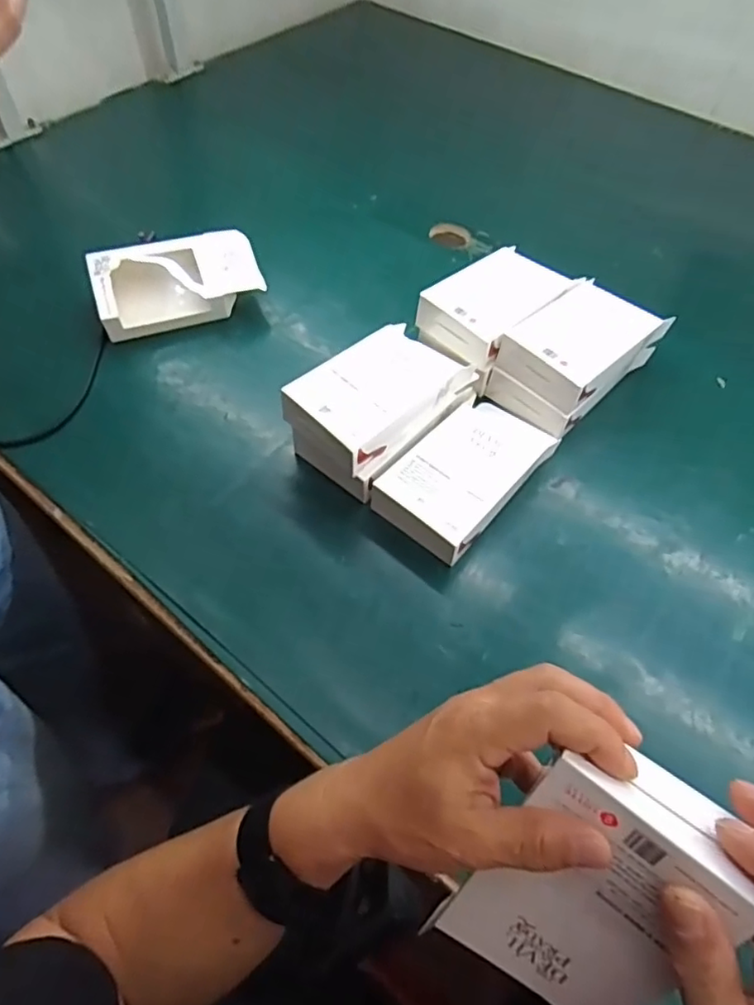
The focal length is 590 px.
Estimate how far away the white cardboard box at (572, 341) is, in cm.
61.0
